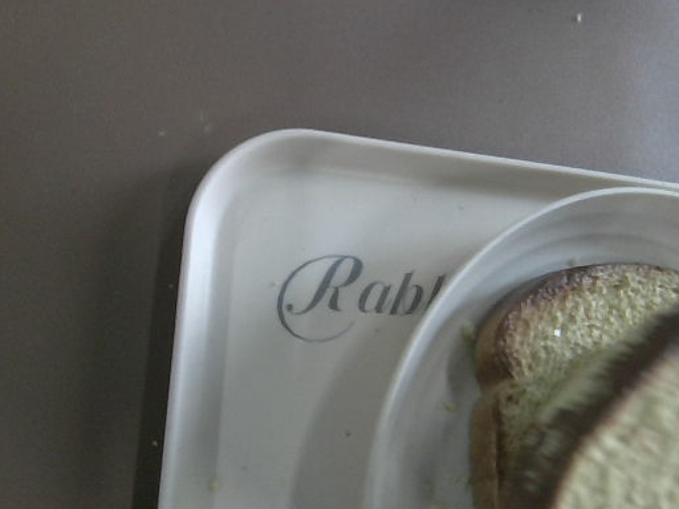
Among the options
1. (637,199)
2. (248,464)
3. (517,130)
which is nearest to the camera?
(248,464)

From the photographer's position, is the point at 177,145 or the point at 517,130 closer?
the point at 177,145

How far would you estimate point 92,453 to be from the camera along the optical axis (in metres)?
0.169

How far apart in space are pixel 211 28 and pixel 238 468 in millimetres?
137

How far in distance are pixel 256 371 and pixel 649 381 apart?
105mm

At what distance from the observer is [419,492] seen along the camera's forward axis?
18.8 centimetres

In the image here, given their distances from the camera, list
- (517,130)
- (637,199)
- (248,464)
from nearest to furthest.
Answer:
(248,464) → (637,199) → (517,130)

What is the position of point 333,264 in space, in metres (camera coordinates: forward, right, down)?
(0.196, -0.002, 0.003)

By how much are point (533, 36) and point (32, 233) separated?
0.617 feet

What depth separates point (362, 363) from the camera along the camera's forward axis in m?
0.193

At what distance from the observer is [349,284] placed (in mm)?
196

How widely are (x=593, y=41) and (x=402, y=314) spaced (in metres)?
0.137

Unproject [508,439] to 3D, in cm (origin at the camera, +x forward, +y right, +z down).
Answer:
(17.9, 4.9, 5.4)

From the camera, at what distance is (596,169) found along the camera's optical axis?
0.231 meters

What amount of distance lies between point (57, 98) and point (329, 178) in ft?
0.279

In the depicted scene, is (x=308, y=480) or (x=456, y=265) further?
(x=456, y=265)

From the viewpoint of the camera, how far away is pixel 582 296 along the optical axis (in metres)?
0.194

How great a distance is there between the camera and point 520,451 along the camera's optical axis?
0.154 meters

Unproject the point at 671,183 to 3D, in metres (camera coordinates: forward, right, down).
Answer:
(0.235, 0.127, -0.027)

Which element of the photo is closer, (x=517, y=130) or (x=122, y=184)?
(x=122, y=184)

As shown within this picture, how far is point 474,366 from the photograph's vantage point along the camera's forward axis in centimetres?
19.6

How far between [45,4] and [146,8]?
0.096 ft

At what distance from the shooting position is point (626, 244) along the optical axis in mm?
209
